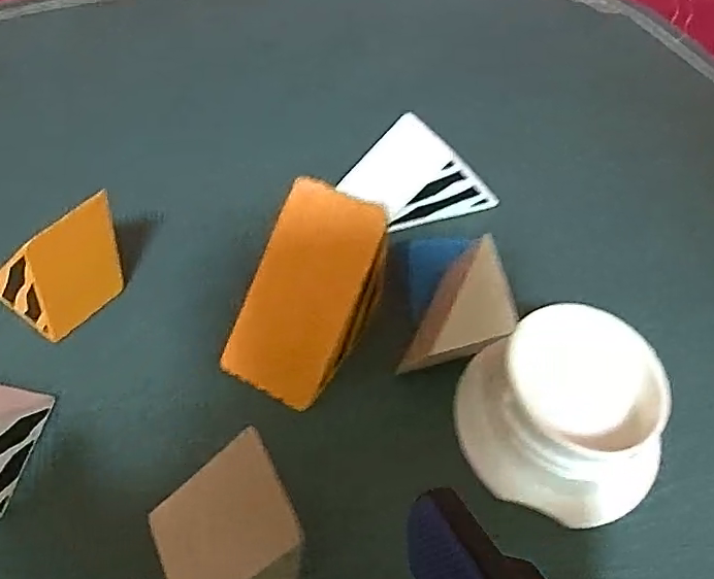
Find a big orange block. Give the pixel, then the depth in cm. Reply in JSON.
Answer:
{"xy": [305, 292], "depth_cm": 17.3}

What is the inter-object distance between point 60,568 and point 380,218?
0.395 ft

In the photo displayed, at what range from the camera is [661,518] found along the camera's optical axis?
158 mm

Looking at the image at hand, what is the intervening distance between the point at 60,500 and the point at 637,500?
15.5cm

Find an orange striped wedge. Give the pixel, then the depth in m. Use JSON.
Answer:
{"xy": [63, 271], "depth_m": 0.166}

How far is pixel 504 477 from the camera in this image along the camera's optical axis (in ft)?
0.52

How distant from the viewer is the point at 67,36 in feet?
1.14

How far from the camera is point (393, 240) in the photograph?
228 millimetres

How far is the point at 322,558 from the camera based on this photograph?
141mm

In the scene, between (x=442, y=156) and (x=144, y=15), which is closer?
(x=442, y=156)

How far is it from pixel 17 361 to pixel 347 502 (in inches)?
4.17

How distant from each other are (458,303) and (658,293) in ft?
0.36

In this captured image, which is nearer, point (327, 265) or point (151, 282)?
point (327, 265)

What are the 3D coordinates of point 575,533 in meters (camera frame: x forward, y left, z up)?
(0.153, -0.060, -0.061)

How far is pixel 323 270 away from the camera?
0.17 meters

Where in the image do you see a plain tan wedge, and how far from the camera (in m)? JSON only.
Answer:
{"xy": [228, 539], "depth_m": 0.125}

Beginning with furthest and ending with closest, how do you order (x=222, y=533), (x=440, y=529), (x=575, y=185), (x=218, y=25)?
(x=218, y=25), (x=575, y=185), (x=222, y=533), (x=440, y=529)

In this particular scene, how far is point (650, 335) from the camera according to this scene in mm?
208

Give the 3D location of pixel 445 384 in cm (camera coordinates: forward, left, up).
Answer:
(18.3, -2.6, -2.7)

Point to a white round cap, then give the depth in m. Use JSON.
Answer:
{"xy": [563, 410], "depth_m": 0.157}

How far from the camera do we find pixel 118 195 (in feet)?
0.76
